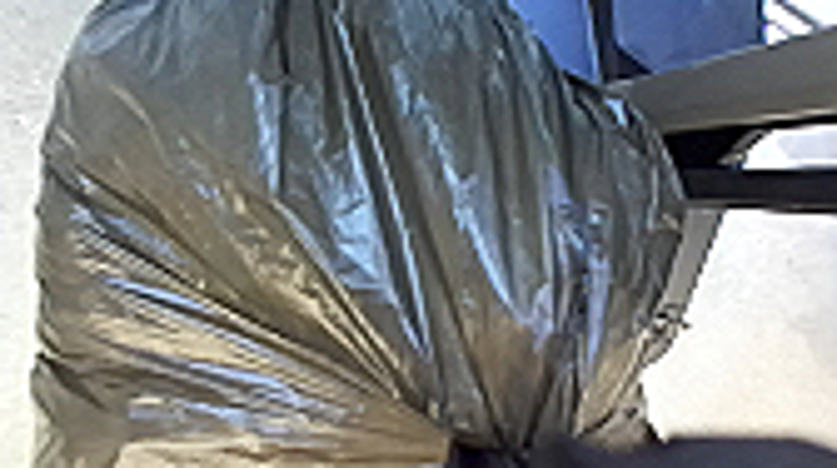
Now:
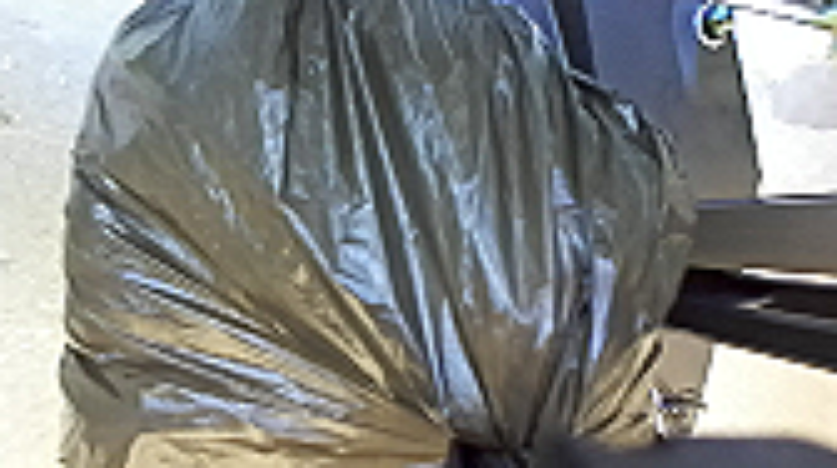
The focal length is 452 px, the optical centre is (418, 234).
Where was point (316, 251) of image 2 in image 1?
moved
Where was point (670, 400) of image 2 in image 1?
[655, 318]
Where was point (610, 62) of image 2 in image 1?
out of view
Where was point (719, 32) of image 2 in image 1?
out of view
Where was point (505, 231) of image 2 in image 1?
moved
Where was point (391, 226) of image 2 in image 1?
moved
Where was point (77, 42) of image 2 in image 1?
out of view
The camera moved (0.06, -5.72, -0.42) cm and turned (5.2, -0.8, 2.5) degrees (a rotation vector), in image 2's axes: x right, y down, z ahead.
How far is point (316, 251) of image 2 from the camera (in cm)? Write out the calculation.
Same point in image 1: it moved, so can't triangulate
Estimated depth ≈ 13.1 cm
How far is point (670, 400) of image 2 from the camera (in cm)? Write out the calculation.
Same point in image 1: (655, 318)
Lens distortion: small
Without the rotation = (655, 318) rotated by (-5.2, 0.8, -2.5) degrees = (673, 351)
Disparity in y = 351 - 400 = -49 px
Pixels from centre = 351 - 234 = 117 px
Depth = (focal length · move down - pixels from centre · move ahead) / disparity = (452 · (-5.72) - 117 · (-0.42)) / (-49) = (-2585.44 - (-49.14)) / (-49) = -2536.3 / (-49) = 51.8 cm
